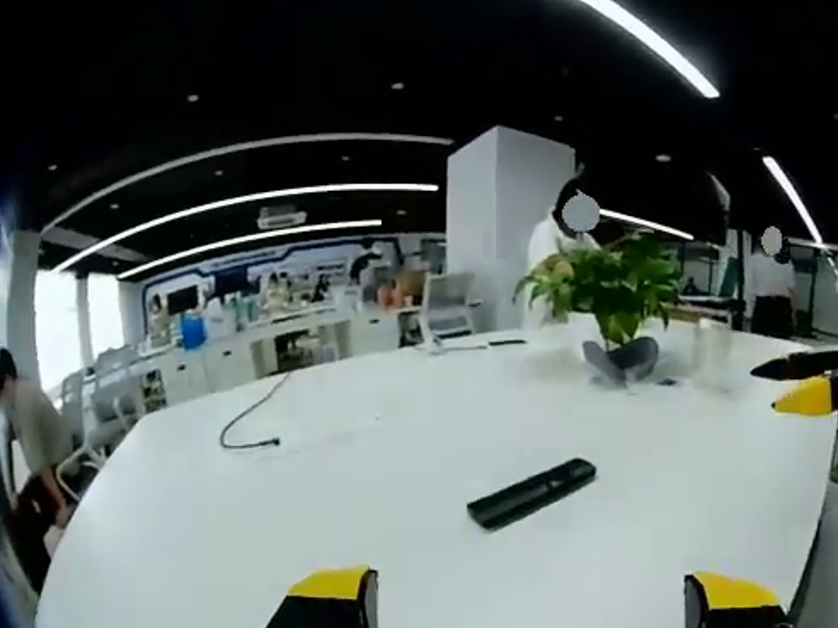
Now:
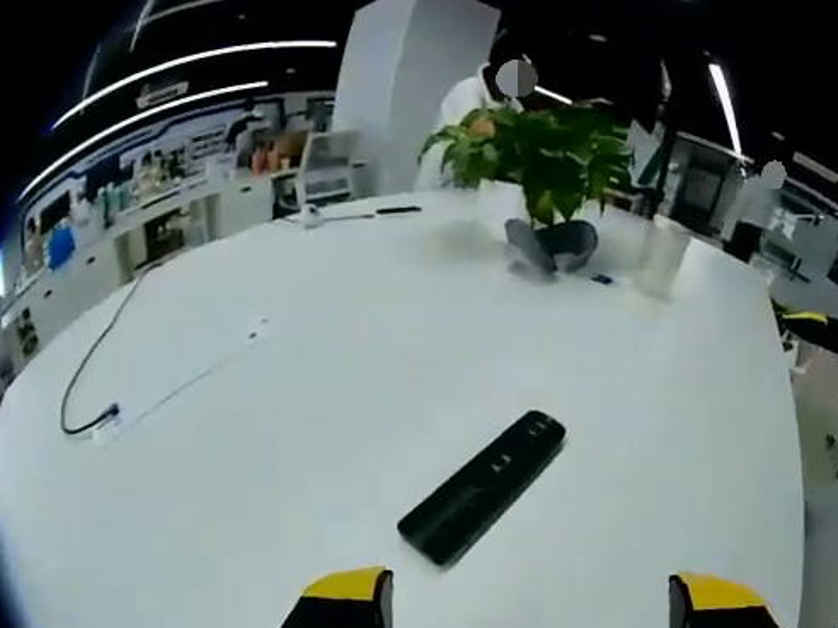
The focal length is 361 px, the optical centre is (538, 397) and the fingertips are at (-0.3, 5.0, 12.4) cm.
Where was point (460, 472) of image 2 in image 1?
[514, 486]
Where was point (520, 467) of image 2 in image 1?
[557, 485]
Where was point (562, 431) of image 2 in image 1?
[594, 470]
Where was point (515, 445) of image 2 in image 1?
[557, 474]
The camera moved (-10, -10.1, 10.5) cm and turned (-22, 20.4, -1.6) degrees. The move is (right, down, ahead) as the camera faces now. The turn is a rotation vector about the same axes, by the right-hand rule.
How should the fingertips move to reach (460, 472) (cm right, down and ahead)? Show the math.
In image 1: (514, 486)
Lens distortion: small
With the camera's turn undone = (514, 486) rotated by (22, -20.4, 1.6) degrees = (375, 343)
Parallax in y = 343 - 472 = -129 px
Pixels from centre = 343 - 397 = -54 px
Depth = (focal length * move down - pixels from centre * move ahead) / parallax = (361 * (-10.1) - (-54) * 10.5) / (-129) = (-3646.1 - (-567)) / (-129) = -3079.1 / (-129) = 23.9 cm
Right of the camera: about -5.3 cm
Down from the camera: about 5.1 cm
Offset = (right, down, depth) - fingertips = (-5.3, 5.1, 23.9) - (-0.3, 5.0, 12.4) = (-5.0, 0.1, 11.5) cm
Is that point where the fingertips would close? no
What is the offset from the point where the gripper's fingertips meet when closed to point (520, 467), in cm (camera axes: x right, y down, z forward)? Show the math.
In image 1: (557, 485)
Lens distortion: small
With the camera's turn undone = (557, 485) rotated by (22, -20.4, 1.6) degrees = (424, 342)
Parallax in y = 342 - 467 = -125 px
Pixels from centre = 342 - 397 = -55 px
Depth = (focal length * move down - pixels from centre * move ahead) / parallax = (361 * (-10.1) - (-55) * 10.5) / (-125) = (-3646.1 - (-577.5)) / (-125) = -3068.6 / (-125) = 24.5 cm
Right of the camera = (x - centre x) * depth / focal length = (520 - 538) * 24.5 / 361 = -1.2 cm
Down from the camera = (y - centre y) * depth / focal length = (467 - 397) * 24.5 / 361 = 4.8 cm
Offset = (right, down, depth) - fingertips = (-1.2, 4.8, 24.5) - (-0.3, 5.0, 12.4) = (-0.9, -0.2, 12.1) cm
Is that point where the fingertips would close? no
